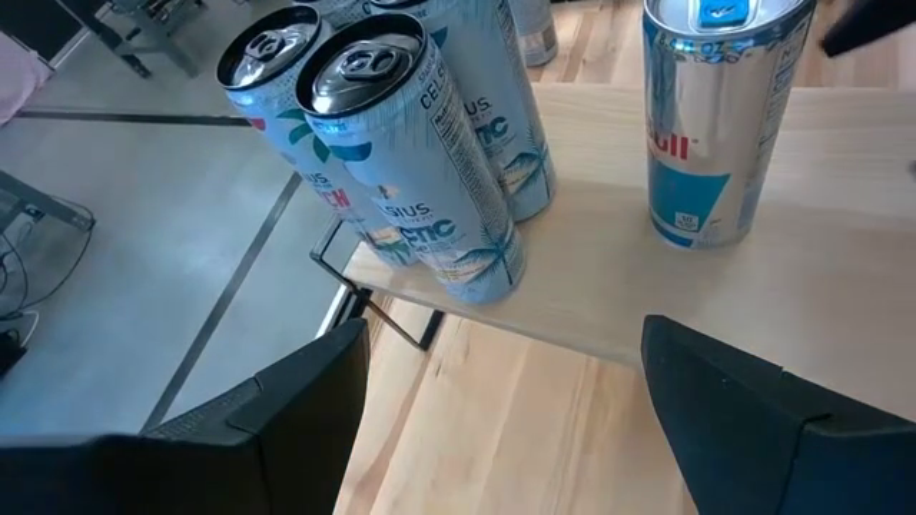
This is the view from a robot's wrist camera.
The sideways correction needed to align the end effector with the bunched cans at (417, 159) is 1.1 in to the left.
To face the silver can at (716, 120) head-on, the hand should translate 3.5 in to the right and 1.8 in up.
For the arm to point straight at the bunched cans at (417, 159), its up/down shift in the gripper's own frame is 1.2 in up.
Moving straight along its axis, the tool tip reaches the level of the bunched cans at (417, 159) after 3.2 in.
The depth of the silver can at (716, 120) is 7.0 in.
